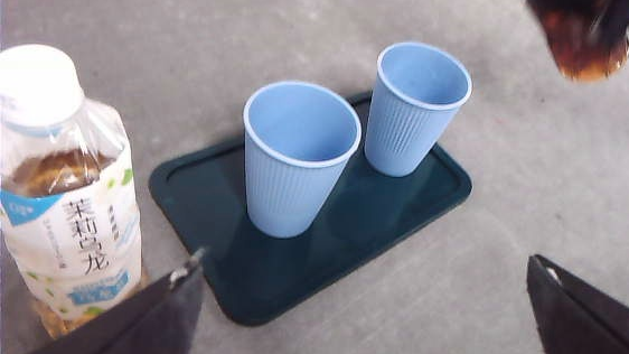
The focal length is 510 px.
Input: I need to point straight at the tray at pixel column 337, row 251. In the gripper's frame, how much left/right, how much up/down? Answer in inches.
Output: Left by 1.0 inches and down by 6.1 inches
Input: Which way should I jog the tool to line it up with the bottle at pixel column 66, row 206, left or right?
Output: Left
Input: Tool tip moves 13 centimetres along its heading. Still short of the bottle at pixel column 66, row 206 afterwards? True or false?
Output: False
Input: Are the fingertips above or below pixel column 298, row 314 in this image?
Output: Above
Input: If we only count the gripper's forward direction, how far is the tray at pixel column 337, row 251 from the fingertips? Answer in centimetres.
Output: ~26.1 centimetres
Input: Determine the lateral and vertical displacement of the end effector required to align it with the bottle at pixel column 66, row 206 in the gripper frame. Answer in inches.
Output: Left by 5.1 inches and down by 1.1 inches
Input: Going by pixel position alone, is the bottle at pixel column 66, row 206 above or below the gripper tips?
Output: Above
